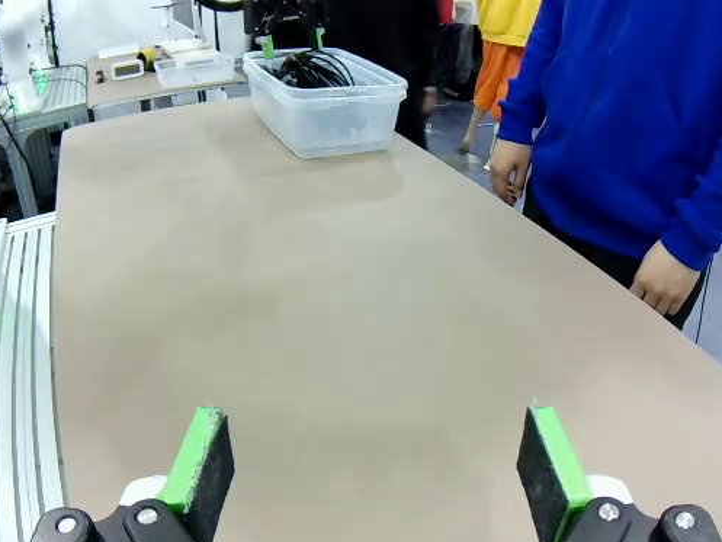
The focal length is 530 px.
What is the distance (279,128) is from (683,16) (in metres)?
0.641

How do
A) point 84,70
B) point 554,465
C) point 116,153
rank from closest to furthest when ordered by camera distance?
point 554,465, point 116,153, point 84,70

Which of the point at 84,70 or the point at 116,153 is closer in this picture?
the point at 116,153

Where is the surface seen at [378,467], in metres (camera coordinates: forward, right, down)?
(0.362, 0.013, 0.142)

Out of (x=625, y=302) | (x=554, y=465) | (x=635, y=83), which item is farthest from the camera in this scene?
(x=635, y=83)

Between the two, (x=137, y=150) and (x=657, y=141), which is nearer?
(x=657, y=141)

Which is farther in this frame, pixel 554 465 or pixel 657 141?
pixel 657 141

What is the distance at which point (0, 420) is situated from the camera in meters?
0.523

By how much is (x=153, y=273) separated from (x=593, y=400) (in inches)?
18.28

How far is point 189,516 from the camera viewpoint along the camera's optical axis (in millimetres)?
98

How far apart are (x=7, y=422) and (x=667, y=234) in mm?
872

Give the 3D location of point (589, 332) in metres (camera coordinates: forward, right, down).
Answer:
(0.497, 0.233, 0.061)

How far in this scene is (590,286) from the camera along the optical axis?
0.564 meters

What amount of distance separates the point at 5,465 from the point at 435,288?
532 millimetres

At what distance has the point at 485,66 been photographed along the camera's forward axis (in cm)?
300.7

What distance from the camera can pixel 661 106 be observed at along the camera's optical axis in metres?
0.585

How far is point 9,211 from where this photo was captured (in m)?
2.209

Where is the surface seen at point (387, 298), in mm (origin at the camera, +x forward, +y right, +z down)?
(530, 27, 28)

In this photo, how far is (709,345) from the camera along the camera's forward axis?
1.859 meters

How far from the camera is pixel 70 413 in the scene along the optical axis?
14.84 inches

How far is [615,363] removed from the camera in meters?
0.459

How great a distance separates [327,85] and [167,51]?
5.623ft

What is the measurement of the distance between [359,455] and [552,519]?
0.279 meters
